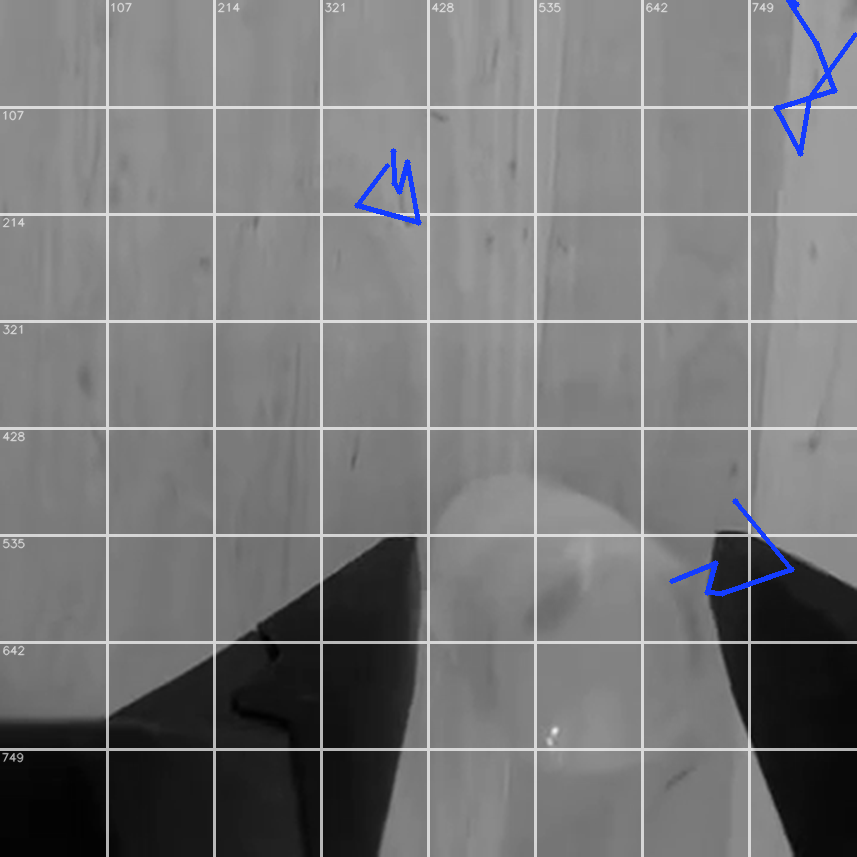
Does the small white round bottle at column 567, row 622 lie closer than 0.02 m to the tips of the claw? Yes
